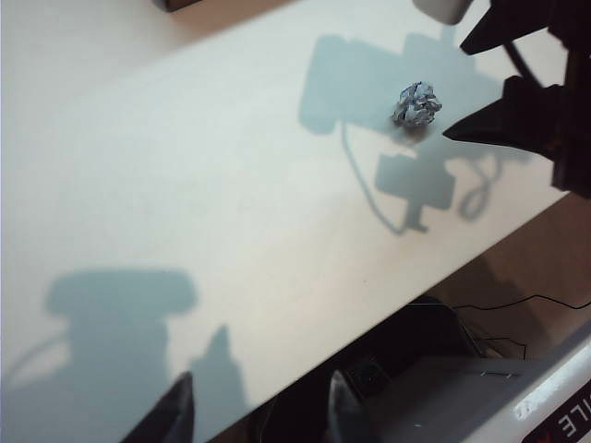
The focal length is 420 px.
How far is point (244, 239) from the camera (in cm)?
30.3
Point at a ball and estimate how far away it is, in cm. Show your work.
Position in the image: (417, 103)
Edge pixels: (409, 129), (427, 83)
Apparent size = sqrt((427 - 409)^2 + (129 - 83)^2) = 49 px
Actual size: about 3.8 cm
Depth = focal length * actual size / apparent size = 420 * 3.8 / 49 = 32.6 cm
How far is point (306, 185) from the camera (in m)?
0.32
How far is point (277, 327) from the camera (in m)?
0.29
